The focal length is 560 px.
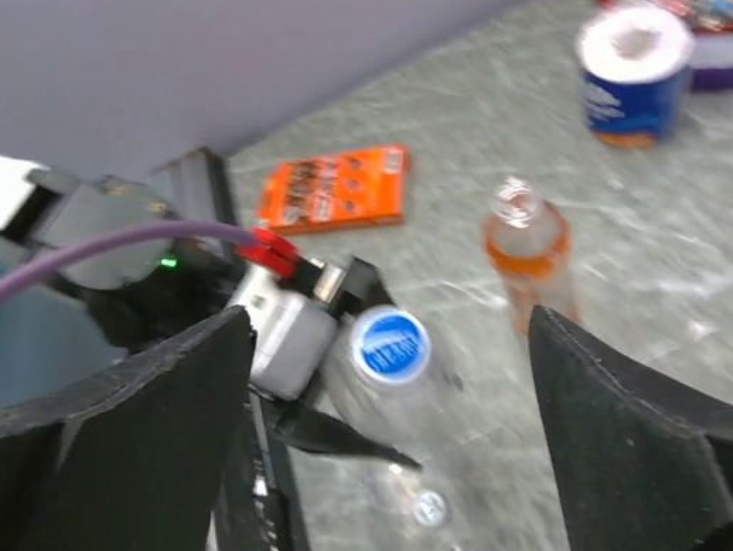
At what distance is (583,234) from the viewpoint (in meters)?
0.572

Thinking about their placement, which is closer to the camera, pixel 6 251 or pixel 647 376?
pixel 647 376

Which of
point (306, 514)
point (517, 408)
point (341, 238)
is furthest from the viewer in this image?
point (341, 238)

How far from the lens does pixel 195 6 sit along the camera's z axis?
66.8cm

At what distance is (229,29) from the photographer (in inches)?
27.64

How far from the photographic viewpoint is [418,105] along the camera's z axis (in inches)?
29.00

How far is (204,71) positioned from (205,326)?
696 millimetres

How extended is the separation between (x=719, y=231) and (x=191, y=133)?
0.689 metres

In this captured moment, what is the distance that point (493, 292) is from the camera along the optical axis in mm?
582

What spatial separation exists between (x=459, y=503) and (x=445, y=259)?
0.251 meters

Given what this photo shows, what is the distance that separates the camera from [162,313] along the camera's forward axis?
30.5cm

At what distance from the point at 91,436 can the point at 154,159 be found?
32.54 inches

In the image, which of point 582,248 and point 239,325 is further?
point 582,248

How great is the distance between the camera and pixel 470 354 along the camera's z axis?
1.845 feet

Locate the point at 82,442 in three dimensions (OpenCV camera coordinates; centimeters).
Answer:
(-3.8, 2.2, 7.8)

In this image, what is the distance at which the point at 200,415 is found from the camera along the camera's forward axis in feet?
0.385

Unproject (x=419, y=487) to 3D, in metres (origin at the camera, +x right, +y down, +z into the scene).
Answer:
(0.050, 0.199, 0.527)

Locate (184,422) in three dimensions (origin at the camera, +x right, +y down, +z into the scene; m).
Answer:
(-0.034, 0.028, 0.110)

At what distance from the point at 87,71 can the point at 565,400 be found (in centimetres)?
75.5

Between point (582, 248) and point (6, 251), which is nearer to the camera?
point (6, 251)

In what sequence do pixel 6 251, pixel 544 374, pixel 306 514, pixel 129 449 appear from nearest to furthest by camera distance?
pixel 129 449
pixel 544 374
pixel 6 251
pixel 306 514

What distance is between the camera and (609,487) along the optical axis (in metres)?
0.088

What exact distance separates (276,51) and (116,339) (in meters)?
0.551
